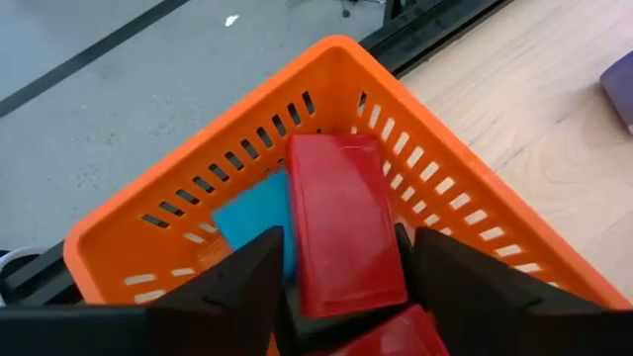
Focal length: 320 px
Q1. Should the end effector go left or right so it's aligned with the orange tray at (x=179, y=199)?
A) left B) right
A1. A

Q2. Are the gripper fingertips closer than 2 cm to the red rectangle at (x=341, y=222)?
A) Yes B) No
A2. A

